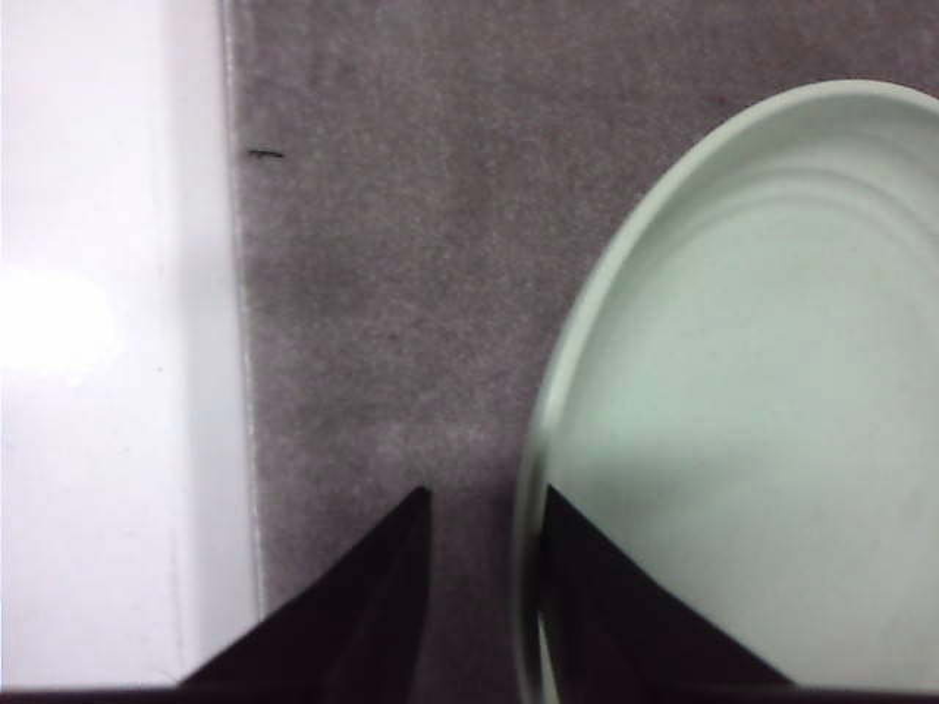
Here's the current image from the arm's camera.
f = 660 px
[request] Gripper-to-pale green plate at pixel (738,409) alignment offset, please.
(1) 6 cm right, 0 cm up
(2) 6 cm left, 0 cm up
[reply] 1
[request] Report the depth value at the pale green plate.
(1) 40 cm
(2) 25 cm
(3) 15 cm
(4) 64 cm
[reply] 3
